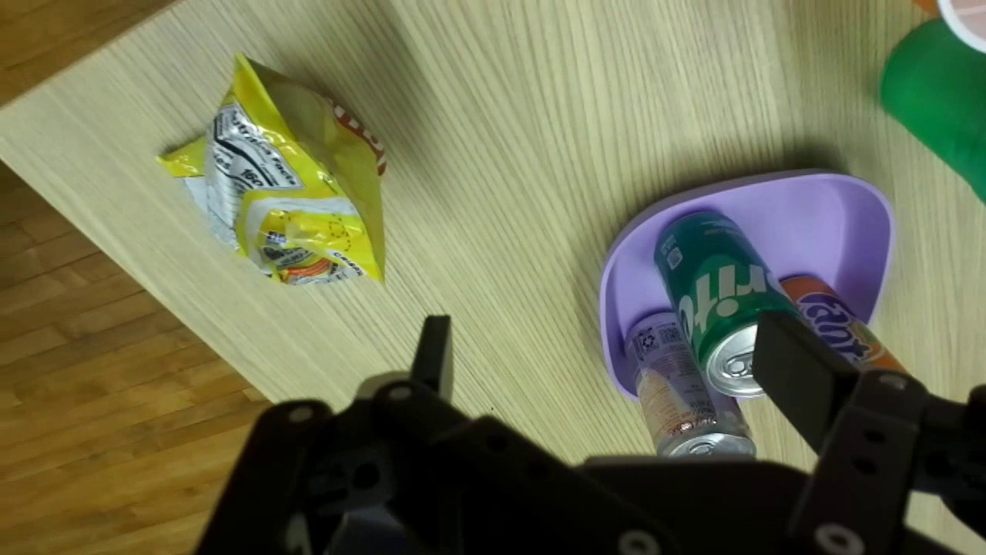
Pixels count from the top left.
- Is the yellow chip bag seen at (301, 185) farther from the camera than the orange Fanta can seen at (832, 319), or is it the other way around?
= orange Fanta can
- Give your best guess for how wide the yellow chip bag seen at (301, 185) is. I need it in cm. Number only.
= 9.7
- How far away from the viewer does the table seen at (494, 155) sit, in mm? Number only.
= 327
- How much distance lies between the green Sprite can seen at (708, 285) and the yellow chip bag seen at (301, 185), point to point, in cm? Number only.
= 21.3
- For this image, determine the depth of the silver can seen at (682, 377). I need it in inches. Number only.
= 14.0
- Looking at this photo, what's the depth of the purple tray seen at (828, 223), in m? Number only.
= 0.359
